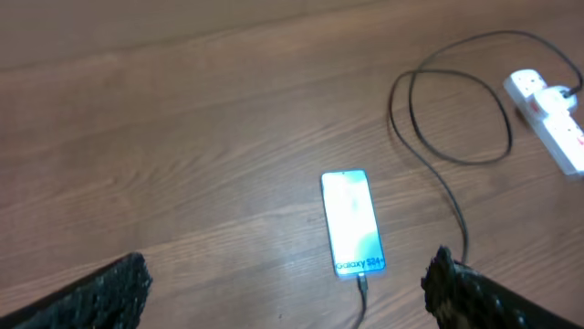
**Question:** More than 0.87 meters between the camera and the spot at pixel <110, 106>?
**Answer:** No.

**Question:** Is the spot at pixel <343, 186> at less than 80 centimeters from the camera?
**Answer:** Yes.

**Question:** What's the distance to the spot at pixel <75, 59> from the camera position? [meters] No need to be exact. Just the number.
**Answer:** 0.54

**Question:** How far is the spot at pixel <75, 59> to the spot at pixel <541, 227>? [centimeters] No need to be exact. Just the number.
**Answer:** 86

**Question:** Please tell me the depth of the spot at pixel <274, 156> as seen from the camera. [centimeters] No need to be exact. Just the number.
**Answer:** 49

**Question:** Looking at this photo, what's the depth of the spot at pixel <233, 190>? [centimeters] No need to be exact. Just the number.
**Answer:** 47

